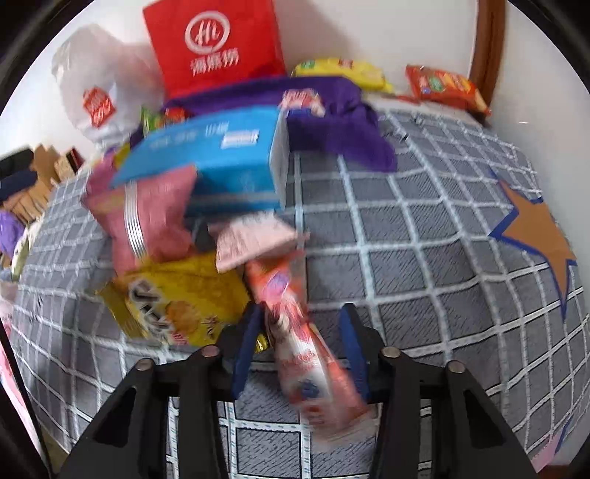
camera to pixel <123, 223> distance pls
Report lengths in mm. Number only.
106
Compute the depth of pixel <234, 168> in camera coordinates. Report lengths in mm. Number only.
136
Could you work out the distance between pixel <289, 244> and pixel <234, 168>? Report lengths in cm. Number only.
6.2
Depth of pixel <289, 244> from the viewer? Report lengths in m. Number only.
0.132
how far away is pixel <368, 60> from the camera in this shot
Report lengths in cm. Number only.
35.1
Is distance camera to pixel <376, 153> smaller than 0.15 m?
Nope
